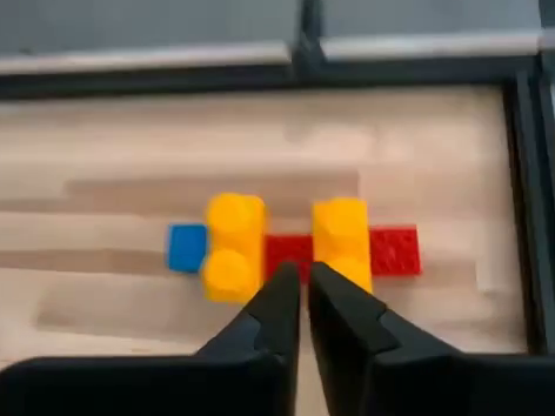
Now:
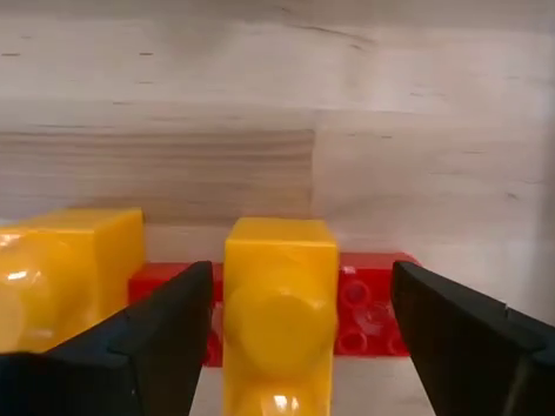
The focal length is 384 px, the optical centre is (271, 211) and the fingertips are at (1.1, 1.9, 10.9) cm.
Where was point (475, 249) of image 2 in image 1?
[450, 224]
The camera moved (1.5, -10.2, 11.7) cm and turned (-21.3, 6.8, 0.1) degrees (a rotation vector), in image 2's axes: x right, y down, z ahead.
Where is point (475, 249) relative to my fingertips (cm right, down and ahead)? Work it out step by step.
Same point in image 1: (450, 224)
Lens distortion: small
Corrected for the turn = (450, 224) rotated by (21.3, -6.8, -0.1) degrees = (405, 79)
Shift in y = 79 − 249 = -170 px
Pixels from centre = 79 − 211 = -132 px
Depth = (focal length × move down − pixels from centre × move ahead) / shift = (384 × (-10.2) − (-132) × 11.7) / (-170) = (-3916.8 − (-1544.4)) / (-170) = -2372.4 / (-170) = 14.0 cm
Right of the camera = (x − centre x) × depth / focal length = (475 − 271) × 14.0 / 384 = 7.4 cm
Down from the camera = (y − centre y) × depth / focal length = (249 − 211) × 14.0 / 384 = 1.4 cm
From the fingertips = (right, down, depth) − fingertips = (7.4, 1.4, 14.0) − (1.1, 1.9, 10.9) = (6.3, -0.5, 3.1) cm
Between the fingers? no
